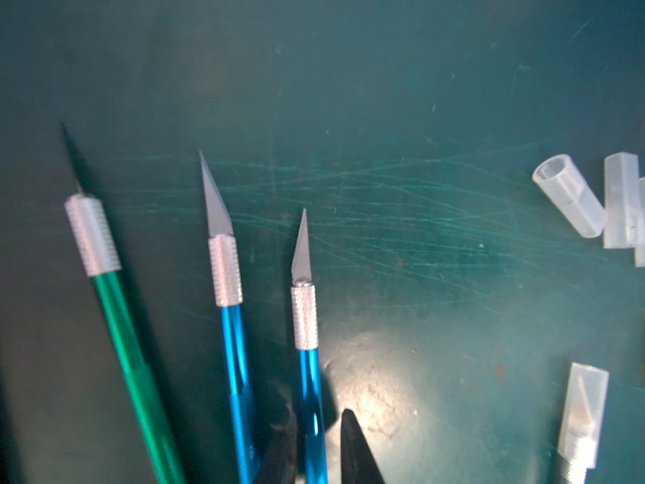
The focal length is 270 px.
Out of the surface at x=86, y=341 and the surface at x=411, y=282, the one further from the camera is the surface at x=411, y=282.
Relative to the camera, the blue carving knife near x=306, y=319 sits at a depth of 0.089 m.
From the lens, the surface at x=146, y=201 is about 0.081 m away.
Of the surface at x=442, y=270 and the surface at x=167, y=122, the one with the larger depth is the surface at x=442, y=270.
